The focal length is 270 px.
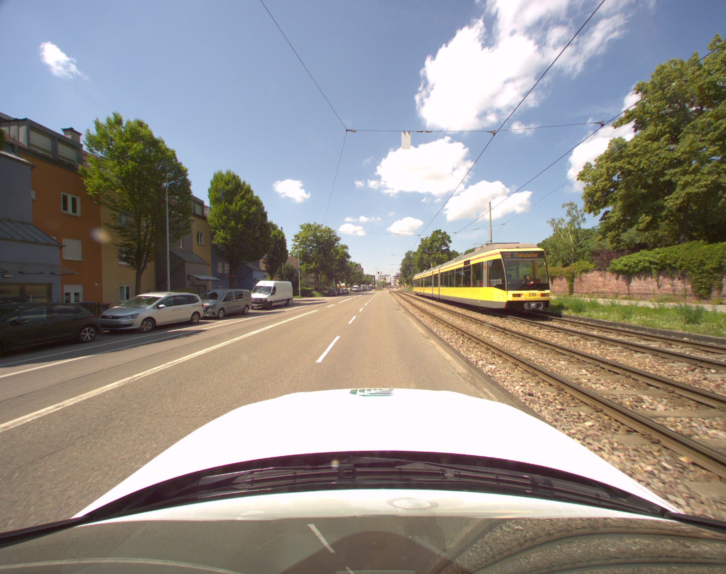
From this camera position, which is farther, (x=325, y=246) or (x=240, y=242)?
(x=325, y=246)

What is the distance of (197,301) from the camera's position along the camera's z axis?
15246 millimetres

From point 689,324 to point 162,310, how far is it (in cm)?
1907

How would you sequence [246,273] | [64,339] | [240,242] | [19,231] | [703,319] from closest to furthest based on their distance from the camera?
[703,319], [64,339], [19,231], [240,242], [246,273]

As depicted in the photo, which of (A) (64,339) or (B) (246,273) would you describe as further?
(B) (246,273)

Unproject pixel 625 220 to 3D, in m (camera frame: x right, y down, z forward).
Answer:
(17.91, -4.46, 18.88)

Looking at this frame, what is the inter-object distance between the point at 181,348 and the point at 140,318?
641 cm

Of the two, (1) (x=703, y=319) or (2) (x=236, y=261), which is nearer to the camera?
(1) (x=703, y=319)

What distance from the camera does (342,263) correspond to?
67.5 m

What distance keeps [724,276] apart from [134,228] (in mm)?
31245

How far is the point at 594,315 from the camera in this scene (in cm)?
1048

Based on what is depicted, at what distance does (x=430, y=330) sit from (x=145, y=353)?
7.95 meters

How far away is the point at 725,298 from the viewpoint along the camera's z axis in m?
12.4

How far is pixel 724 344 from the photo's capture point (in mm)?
6259

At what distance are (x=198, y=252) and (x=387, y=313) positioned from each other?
21.9m

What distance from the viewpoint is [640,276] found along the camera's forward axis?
16.3 m

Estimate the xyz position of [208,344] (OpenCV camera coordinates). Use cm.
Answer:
(-449, 165, 764)

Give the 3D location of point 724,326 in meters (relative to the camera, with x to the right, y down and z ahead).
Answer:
(9.08, 1.04, 6.92)

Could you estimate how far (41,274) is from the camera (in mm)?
12765

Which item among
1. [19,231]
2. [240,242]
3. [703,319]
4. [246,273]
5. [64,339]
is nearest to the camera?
[703,319]

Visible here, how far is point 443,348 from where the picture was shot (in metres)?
6.78

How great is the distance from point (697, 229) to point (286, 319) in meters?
31.5

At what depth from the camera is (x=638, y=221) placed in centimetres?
1663
